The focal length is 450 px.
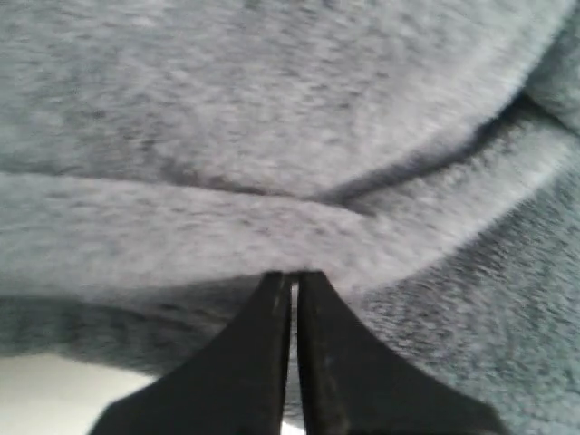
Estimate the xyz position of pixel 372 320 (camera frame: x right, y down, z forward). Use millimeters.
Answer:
(24, 35, 128)

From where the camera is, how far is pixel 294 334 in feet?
0.379

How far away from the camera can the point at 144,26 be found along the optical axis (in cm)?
9.6

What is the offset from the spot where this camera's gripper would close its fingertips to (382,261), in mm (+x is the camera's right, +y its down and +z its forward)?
(24, -17, 3)

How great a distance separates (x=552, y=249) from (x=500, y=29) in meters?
0.080

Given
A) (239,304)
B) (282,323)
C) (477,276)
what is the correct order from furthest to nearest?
(477,276), (239,304), (282,323)

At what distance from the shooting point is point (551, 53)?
12.0 centimetres

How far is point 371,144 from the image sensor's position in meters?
0.113

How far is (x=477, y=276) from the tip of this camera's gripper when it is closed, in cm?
6.1

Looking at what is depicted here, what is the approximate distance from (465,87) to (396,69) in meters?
0.022

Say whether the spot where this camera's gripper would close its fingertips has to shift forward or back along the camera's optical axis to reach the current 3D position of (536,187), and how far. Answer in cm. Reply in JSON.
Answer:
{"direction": "forward", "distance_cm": 2.5}

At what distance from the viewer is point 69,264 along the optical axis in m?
0.105

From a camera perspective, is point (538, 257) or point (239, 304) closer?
point (239, 304)

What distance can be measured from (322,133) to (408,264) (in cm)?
4.7

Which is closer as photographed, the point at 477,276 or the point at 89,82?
the point at 89,82

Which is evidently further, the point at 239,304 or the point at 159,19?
the point at 239,304

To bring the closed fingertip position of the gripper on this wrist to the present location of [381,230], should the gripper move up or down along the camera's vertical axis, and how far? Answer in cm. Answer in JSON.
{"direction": "up", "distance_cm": 2.5}

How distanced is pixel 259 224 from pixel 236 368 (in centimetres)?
4.9

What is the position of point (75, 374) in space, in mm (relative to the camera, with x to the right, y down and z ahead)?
(-66, 54, 139)

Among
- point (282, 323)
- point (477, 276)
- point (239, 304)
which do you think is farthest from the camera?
point (477, 276)

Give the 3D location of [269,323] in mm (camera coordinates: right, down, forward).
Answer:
(-4, 24, 85)

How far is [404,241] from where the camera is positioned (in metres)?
0.125

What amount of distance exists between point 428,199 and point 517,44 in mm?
45

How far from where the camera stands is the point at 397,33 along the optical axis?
0.318ft

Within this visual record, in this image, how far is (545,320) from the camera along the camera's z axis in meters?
0.142

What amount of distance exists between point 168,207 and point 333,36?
0.055m

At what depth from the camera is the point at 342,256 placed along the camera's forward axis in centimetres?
11.9
